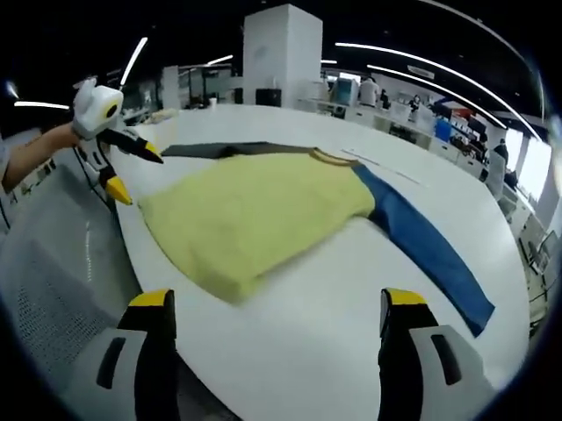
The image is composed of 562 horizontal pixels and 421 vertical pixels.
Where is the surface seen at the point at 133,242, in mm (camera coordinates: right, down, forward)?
(-210, 45, 209)

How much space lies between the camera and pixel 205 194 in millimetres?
305

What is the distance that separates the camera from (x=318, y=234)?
233 millimetres

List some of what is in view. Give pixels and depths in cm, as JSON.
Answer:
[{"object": "white pillar", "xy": [281, 52], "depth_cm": 208.5}, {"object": "blue sleeve", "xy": [430, 250], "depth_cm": 20.9}, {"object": "grey sleeve", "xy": [228, 149], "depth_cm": 46.0}, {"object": "bare table", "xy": [351, 332], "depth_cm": 13.6}]

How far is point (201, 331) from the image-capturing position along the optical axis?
134 millimetres

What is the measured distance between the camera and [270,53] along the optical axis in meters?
2.190

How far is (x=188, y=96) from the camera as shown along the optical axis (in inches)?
225.69

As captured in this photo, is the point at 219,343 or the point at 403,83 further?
the point at 403,83

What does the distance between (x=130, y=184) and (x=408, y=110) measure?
255.2 cm

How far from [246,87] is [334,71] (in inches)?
188.92

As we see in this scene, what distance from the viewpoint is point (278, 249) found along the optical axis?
21.3cm

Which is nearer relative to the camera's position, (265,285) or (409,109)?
(265,285)

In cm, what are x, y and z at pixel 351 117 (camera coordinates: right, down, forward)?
(95.8, -121.6, 205.4)

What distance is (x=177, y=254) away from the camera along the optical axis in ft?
0.653

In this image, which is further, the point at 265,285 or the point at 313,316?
the point at 265,285

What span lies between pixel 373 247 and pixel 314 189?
14.9 cm

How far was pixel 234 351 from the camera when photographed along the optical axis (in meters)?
0.123

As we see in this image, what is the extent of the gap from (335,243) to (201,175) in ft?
0.944
